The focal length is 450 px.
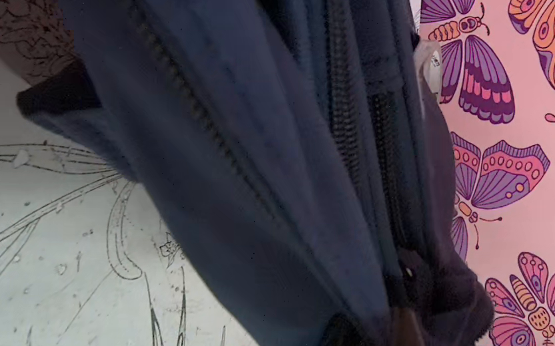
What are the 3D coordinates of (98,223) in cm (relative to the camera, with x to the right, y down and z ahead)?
(-7.3, 1.7, 22.3)

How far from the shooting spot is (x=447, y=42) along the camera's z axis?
2.301 ft

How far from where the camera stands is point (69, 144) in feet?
0.671

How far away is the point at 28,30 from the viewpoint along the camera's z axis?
0.595ft

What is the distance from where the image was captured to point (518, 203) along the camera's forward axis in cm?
67.0

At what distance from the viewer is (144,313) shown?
0.838 feet

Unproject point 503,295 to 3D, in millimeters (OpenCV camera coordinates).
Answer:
(358, 183, 698)

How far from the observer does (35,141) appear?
192 mm

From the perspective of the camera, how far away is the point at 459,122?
0.706 meters

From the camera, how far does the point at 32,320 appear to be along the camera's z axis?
0.207 m

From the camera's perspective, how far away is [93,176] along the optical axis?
0.216m
